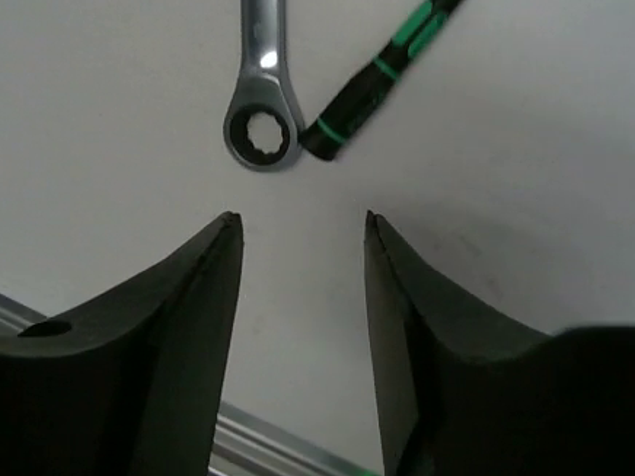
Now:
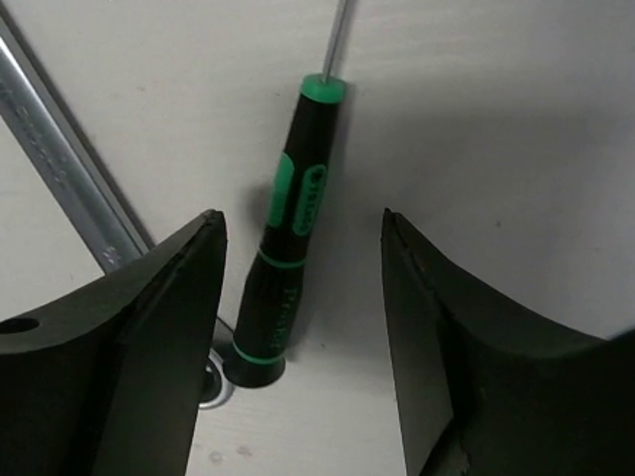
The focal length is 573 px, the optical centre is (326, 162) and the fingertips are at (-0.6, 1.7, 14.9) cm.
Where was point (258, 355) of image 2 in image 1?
[335, 131]
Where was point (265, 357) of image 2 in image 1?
[341, 134]
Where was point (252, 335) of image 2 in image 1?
[338, 114]
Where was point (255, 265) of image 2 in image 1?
[365, 66]
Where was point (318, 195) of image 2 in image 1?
[432, 35]
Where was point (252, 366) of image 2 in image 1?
[326, 139]
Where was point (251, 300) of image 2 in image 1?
[348, 91]
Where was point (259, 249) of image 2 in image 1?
[376, 55]
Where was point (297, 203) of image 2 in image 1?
[419, 34]
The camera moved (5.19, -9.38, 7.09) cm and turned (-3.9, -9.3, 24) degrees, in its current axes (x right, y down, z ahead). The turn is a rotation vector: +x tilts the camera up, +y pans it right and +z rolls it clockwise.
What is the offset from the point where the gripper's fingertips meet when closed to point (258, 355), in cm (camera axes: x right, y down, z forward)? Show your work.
Same point in image 1: (335, 131)
Lens distortion: small
With the camera's turn undone = (335, 131) rotated by (3.9, 9.3, -24) degrees = (405, 72)
Parallax in y = 72 − 355 = -283 px
Pixels from centre = 72 − 162 = -90 px
Depth = (focal length × move down − pixels from centre × move ahead) ÷ parallax = (573 × (-9.38) − (-90) × 7.09) ÷ (-283) = (-5374.74 − (-638.1)) ÷ (-283) = -4736.64 ÷ (-283) = 16.7 cm
Right of the camera = (x − centre x) × depth ÷ focal length = (258 − 326) × 16.7 ÷ 573 = -2.0 cm
Down from the camera = (y − centre y) × depth ÷ focal length = (355 − 162) × 16.7 ÷ 573 = 5.6 cm
Offset = (right, down, depth) − fingertips = (-2.0, 5.6, 16.7) − (-0.6, 1.7, 14.9) = (-1.4, 3.9, 1.8) cm
Would the fingertips close on that exact spot? no
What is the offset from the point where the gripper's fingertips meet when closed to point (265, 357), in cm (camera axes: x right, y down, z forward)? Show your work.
Same point in image 1: (341, 134)
Lens distortion: small
With the camera's turn undone = (341, 134) rotated by (3.9, 9.3, -24) degrees = (412, 72)
Parallax in y = 72 − 357 = -285 px
Pixels from centre = 72 − 162 = -90 px
Depth = (focal length × move down − pixels from centre × move ahead) ÷ parallax = (573 × (-9.38) − (-90) × 7.09) ÷ (-285) = (-5374.74 − (-638.1)) ÷ (-285) = -4736.64 ÷ (-285) = 16.6 cm
Right of the camera = (x − centre x) × depth ÷ focal length = (265 − 326) × 16.6 ÷ 573 = -1.8 cm
Down from the camera = (y − centre y) × depth ÷ focal length = (357 − 162) × 16.6 ÷ 573 = 5.6 cm
Offset = (right, down, depth) − fingertips = (-1.8, 5.6, 16.6) − (-0.6, 1.7, 14.9) = (-1.2, 3.9, 1.7) cm
Would the fingertips close on that exact spot? no
